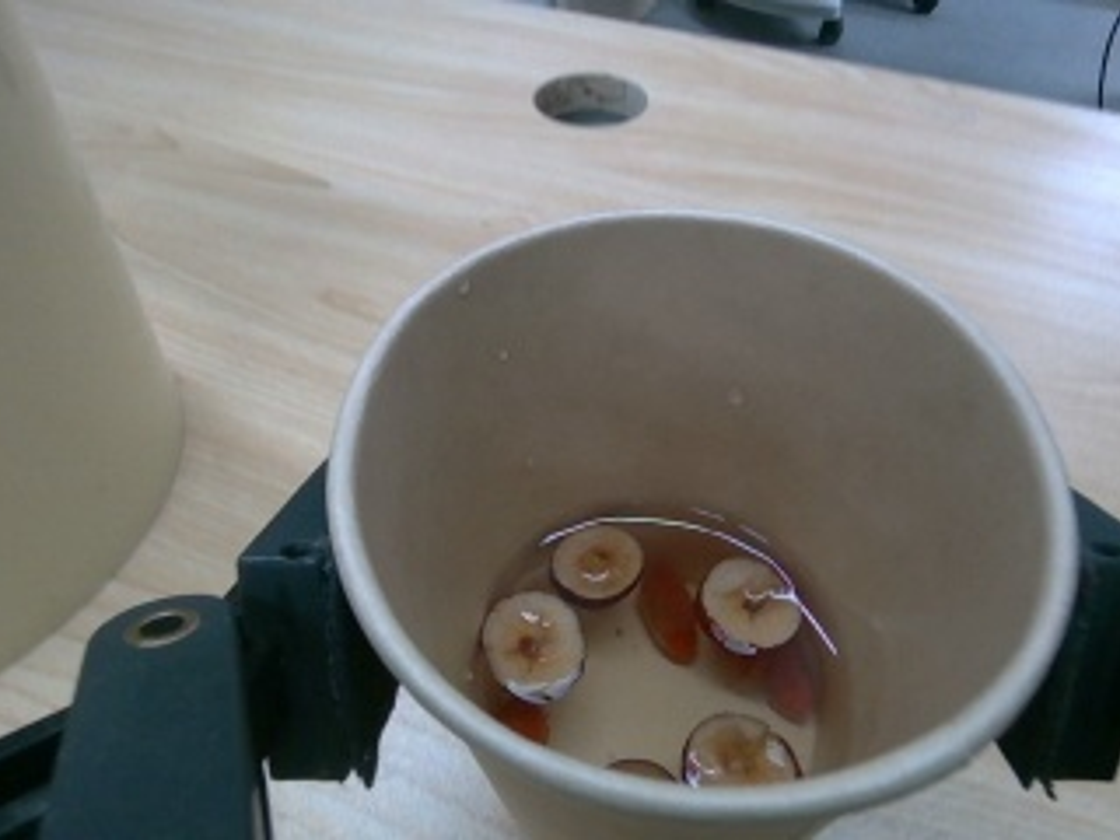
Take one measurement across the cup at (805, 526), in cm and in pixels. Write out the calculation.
Physical span ~ 6.6 cm
Edge pixels: (334, 526), (1072, 526)
Apparent span = 1072 - 334 = 738 px
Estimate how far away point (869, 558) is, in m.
0.103
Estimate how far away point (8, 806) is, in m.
0.061
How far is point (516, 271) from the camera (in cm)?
9.3
